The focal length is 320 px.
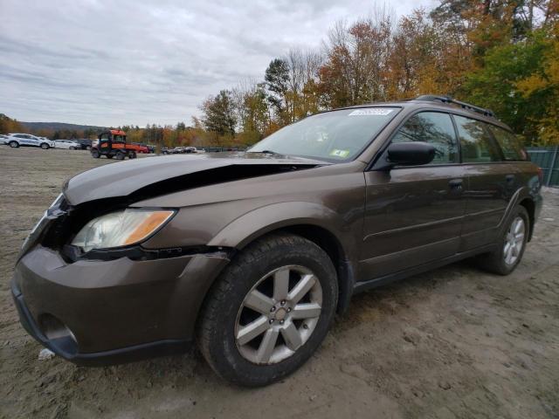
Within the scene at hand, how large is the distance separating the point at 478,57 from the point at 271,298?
2291 cm

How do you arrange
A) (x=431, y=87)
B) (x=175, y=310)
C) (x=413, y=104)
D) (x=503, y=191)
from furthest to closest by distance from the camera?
1. (x=431, y=87)
2. (x=503, y=191)
3. (x=413, y=104)
4. (x=175, y=310)

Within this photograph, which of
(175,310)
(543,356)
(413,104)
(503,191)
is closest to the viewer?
(175,310)

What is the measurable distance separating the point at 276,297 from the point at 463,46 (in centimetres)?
2354

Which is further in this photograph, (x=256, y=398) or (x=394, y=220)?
(x=394, y=220)

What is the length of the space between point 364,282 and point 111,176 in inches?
62.6

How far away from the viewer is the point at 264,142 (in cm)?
299

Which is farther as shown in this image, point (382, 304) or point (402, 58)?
point (402, 58)

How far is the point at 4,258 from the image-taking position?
3.12m

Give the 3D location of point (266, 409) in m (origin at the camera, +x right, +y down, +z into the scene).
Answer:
(-0.06, 0.95, 1.52)

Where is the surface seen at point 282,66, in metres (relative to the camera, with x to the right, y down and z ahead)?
(0.34, -15.78, 35.47)

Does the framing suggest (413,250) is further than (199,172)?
Yes

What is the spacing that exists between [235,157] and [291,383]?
1329 millimetres

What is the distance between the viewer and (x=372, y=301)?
258 cm

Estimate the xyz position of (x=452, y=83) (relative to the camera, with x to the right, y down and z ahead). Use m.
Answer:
(10.06, -7.36, 18.72)

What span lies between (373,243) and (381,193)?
318mm

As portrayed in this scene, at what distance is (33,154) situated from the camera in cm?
2442

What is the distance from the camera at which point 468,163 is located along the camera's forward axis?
2668 millimetres

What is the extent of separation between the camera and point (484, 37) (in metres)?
18.5

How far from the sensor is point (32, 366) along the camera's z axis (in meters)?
1.74

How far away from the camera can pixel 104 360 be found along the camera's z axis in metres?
1.29

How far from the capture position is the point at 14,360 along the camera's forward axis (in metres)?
1.77

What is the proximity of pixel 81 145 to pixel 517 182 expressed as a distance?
54.4m
